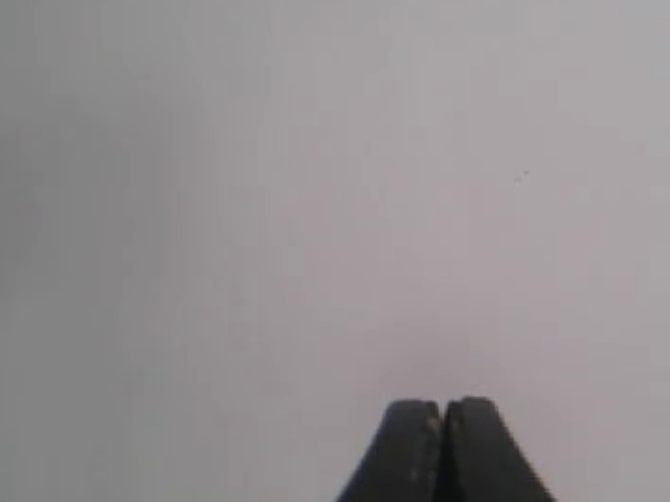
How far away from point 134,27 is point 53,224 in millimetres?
88

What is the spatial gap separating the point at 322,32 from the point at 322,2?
0.012m

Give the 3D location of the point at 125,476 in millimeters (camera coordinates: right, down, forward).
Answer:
(-84, 92, 396)

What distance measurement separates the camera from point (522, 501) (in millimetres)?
89

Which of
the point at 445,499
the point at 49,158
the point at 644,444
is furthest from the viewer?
the point at 49,158

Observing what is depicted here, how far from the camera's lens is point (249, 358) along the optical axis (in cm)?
37.8

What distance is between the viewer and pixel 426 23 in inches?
13.78

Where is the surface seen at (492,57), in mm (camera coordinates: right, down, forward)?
(59, -73, 343)

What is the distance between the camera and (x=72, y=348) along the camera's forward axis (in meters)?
0.400

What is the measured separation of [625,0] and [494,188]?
3.32 inches

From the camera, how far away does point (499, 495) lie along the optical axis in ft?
0.295

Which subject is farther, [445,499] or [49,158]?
[49,158]

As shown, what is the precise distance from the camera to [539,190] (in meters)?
0.340

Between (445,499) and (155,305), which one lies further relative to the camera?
(155,305)

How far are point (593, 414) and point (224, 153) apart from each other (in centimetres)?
17.5

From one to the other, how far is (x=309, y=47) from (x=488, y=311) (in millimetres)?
124

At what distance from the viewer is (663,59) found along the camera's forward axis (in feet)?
1.067

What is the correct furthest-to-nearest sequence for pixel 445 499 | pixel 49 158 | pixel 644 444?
pixel 49 158 > pixel 644 444 > pixel 445 499

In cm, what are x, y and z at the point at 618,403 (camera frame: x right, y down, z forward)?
(10.4, 5.6, 33.6)

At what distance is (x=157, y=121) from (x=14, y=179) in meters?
0.067

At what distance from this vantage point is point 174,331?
38.7cm

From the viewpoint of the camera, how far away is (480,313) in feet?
1.144

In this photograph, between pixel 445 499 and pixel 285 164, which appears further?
pixel 285 164
